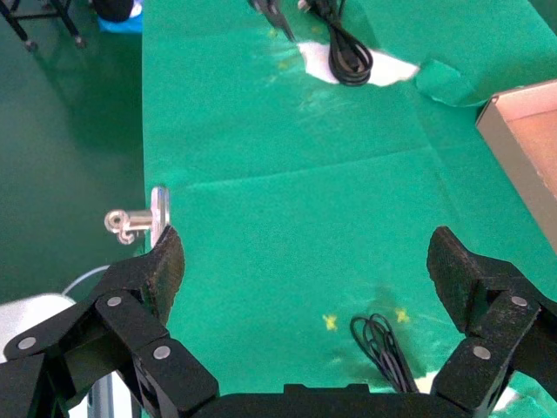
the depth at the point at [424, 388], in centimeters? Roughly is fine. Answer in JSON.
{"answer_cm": 33}
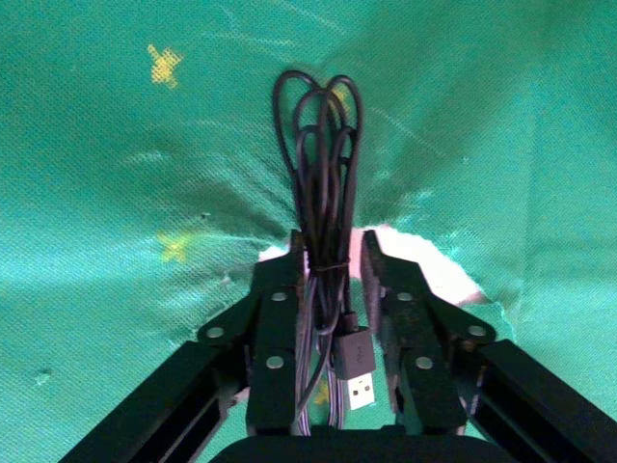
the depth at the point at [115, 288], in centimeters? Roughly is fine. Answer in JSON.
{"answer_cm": 17}
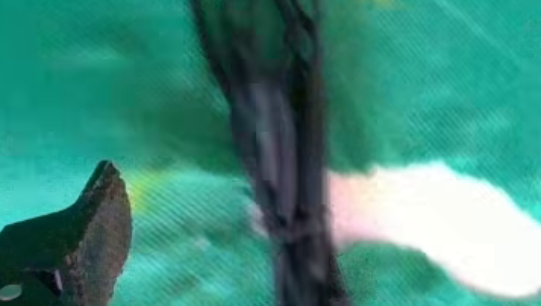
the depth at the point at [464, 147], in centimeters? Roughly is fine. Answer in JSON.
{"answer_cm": 20}
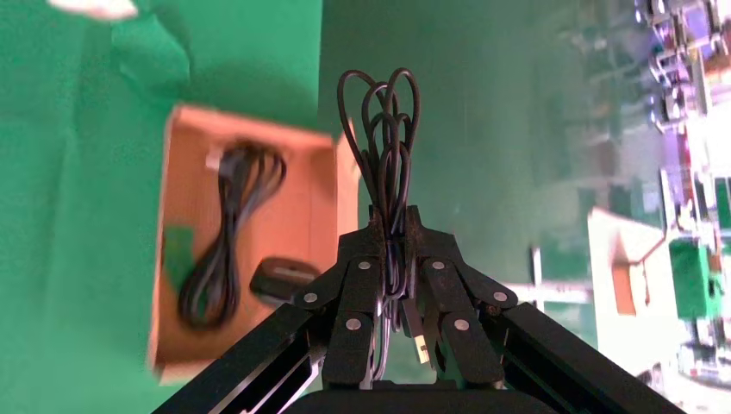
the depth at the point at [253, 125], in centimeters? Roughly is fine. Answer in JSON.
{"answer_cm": 38}
